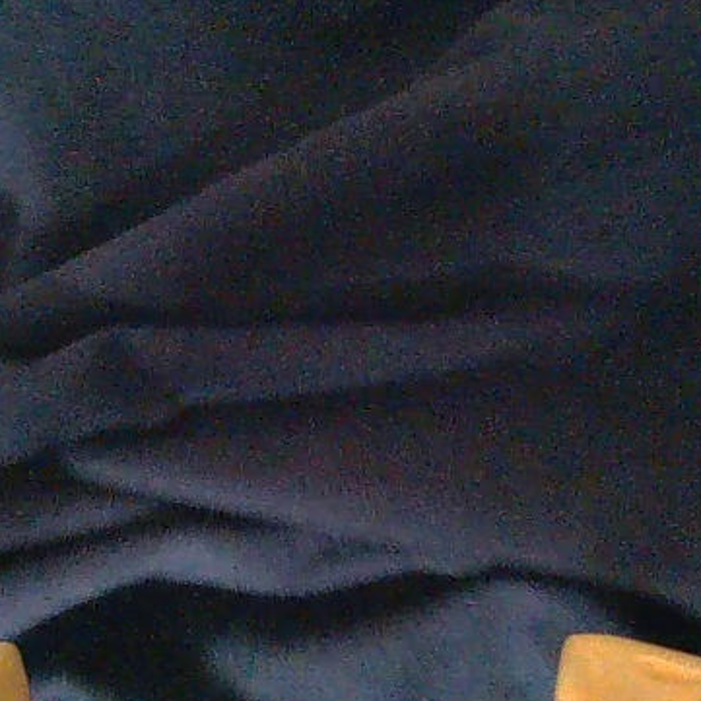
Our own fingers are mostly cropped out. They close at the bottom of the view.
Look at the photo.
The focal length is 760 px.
Align with the black fabric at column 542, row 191: left or right? -> right
What is the projected distance from the fingertips to the black fabric along the approach direction (millimeters)? -> 68
